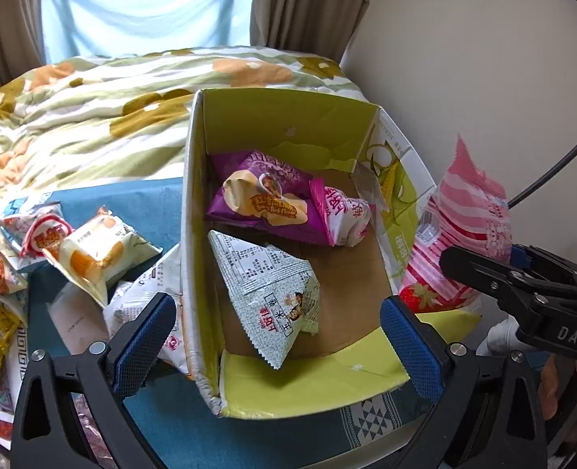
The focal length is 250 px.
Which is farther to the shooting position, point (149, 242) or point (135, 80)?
point (135, 80)

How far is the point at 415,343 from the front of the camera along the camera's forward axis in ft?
0.254

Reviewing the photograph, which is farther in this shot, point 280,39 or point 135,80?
point 280,39

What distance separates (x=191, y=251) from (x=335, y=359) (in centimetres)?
17.3

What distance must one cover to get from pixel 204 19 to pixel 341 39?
74.6 cm

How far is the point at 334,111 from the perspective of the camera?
11.91 inches

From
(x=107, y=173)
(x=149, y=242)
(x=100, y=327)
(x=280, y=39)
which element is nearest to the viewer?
(x=100, y=327)

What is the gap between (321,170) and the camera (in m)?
0.369

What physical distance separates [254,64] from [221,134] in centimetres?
71.0

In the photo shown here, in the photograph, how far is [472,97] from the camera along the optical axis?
1.650 ft

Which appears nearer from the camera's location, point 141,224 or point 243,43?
point 141,224

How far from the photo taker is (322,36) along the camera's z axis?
1.017 metres

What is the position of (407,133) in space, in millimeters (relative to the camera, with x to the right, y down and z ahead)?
(467, -387, 833)

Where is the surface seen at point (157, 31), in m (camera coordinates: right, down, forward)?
(-0.663, -1.041, 0.817)

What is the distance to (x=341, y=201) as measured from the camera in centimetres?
27.6

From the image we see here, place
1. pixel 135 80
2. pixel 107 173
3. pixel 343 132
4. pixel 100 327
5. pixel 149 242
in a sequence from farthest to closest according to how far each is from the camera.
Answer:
1. pixel 135 80
2. pixel 107 173
3. pixel 343 132
4. pixel 149 242
5. pixel 100 327

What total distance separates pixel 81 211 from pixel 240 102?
0.275m

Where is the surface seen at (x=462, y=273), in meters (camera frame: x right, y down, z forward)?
(0.087, 0.020, 0.101)

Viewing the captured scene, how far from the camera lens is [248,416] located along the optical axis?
0.370 ft

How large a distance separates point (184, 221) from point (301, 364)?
16.7 centimetres

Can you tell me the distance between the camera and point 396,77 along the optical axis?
2.651 feet

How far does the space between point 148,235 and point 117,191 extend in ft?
0.329

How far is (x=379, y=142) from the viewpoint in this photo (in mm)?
315
